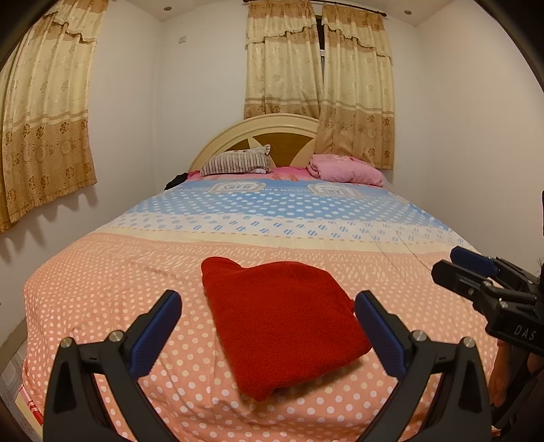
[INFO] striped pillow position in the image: (238, 160)
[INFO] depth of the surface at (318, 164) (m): 1.49
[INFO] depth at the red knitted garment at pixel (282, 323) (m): 0.25
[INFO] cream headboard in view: true
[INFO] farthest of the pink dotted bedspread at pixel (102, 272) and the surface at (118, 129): surface at (118, 129)
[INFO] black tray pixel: not in frame
